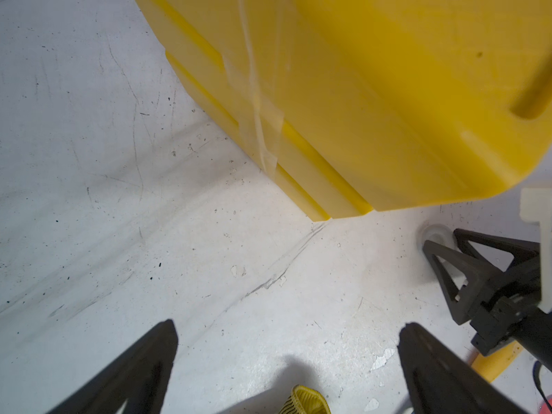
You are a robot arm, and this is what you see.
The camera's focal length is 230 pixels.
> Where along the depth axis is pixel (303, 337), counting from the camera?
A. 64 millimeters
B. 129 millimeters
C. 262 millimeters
C. 262 millimeters
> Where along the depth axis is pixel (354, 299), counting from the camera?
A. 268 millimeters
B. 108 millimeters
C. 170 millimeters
A. 268 millimeters
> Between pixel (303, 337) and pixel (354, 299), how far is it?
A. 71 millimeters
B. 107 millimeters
A. 71 millimeters
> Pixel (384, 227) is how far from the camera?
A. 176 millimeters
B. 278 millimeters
B. 278 millimeters
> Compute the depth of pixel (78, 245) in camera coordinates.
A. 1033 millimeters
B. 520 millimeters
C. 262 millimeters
C. 262 millimeters
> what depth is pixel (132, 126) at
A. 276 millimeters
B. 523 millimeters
A. 276 millimeters
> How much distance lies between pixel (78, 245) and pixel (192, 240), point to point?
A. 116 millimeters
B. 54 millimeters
A. 116 millimeters
